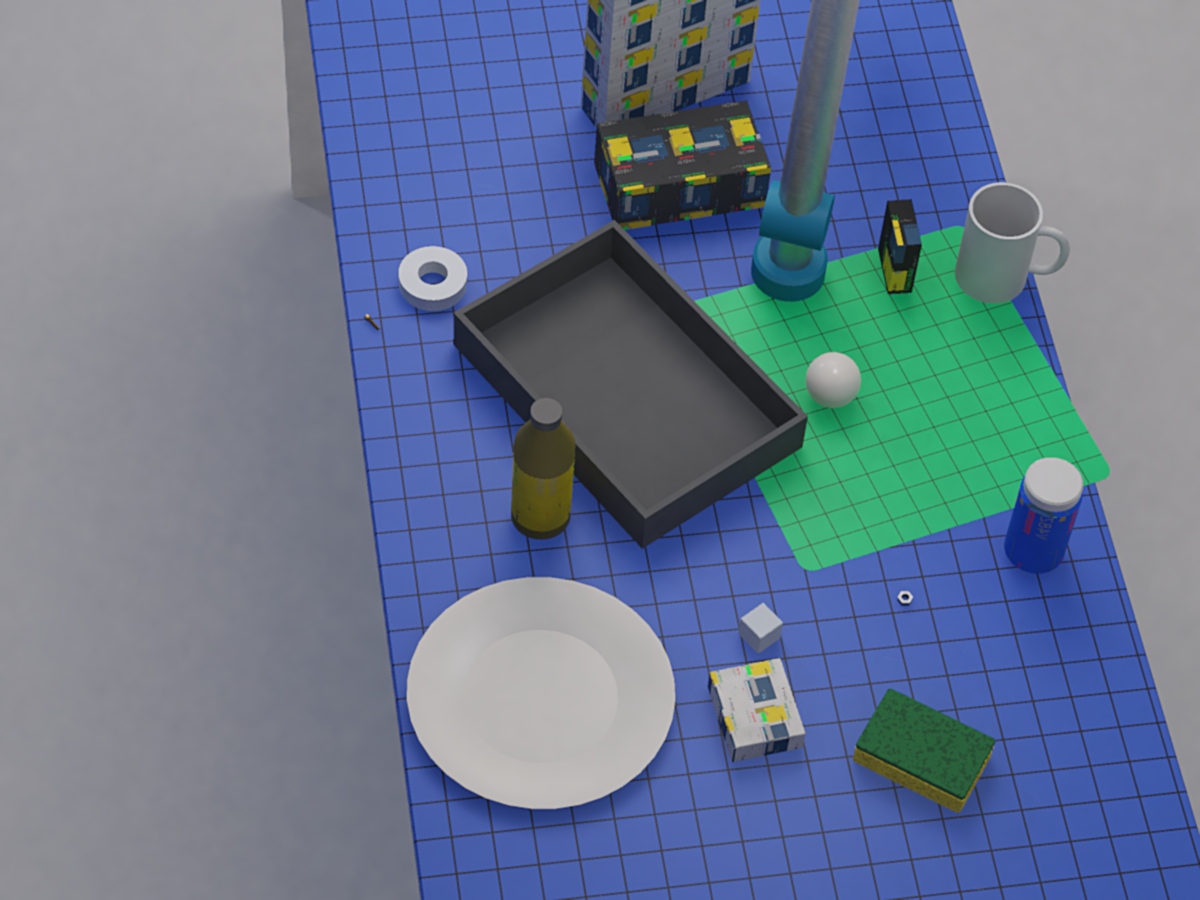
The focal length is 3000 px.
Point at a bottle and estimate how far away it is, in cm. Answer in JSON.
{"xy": [542, 473], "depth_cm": 288.9}
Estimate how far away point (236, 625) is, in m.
3.816
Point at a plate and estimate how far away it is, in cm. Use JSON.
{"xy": [540, 692], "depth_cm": 287.6}
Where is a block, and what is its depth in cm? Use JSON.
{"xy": [760, 628], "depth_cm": 290.0}
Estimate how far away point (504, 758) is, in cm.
283.1
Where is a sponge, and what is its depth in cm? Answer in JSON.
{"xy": [923, 750], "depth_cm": 282.7}
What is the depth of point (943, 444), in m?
3.073
